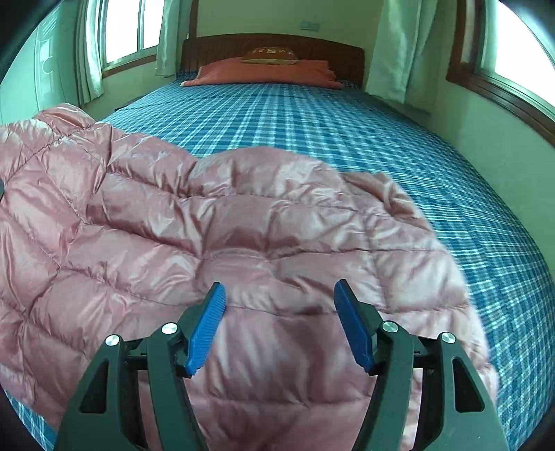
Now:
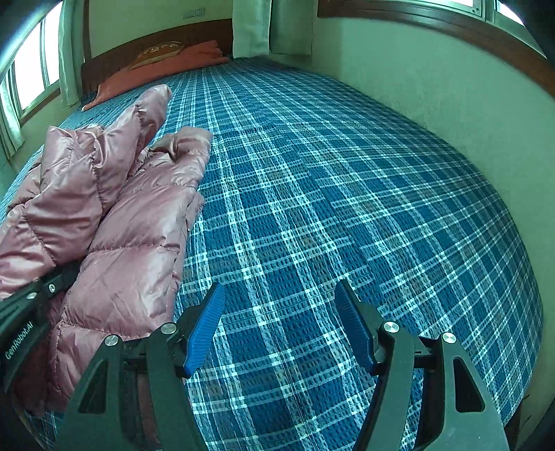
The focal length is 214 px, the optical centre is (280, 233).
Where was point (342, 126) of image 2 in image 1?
[488, 220]
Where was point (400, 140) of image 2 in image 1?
[515, 241]
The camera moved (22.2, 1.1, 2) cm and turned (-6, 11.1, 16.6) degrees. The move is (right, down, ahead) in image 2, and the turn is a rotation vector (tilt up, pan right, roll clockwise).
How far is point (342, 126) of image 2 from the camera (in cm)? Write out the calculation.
Same point in image 1: (488, 220)
Lens distortion: too large to triangulate
Depth by eye: about 31.0 cm
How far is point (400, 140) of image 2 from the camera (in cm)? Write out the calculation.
Same point in image 1: (515, 241)
Lens distortion: too large to triangulate
Depth by eye: about 30.1 cm
